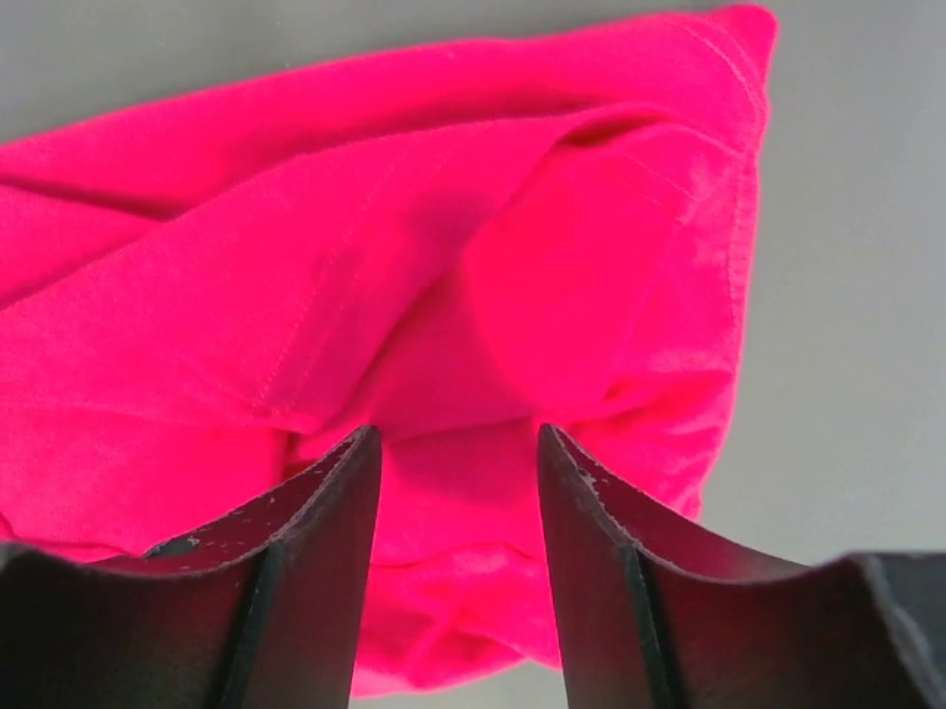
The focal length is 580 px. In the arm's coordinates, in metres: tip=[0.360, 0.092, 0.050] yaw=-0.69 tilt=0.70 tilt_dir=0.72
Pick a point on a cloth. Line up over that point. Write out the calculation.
Cloth: at (454, 244)
Going straight down, the gripper lands at: (451, 419)
Gap right in the image ≈ 0.000 m
Gap up in the image ≈ 0.049 m
Image right, in the arm's axes = (cos(yaw), sin(yaw)) = (cos(-0.69), sin(-0.69)) = (0.771, -0.637)
Image up, in the arm's axes = (-sin(yaw), cos(yaw)) = (0.637, 0.771)
Move = gap right * image right + gap up * image up = 0.000 * (0.771, -0.637) + 0.049 * (0.637, 0.771) = (0.031, 0.038) m
New position = tip + move = (0.360, 0.092) + (0.031, 0.038) = (0.391, 0.130) m
Length of the move = sqrt(0.031^2 + 0.038^2) = 0.049 m
Lined up to begin with (within 0.02 m)? 0.049 >= 0.02, so no
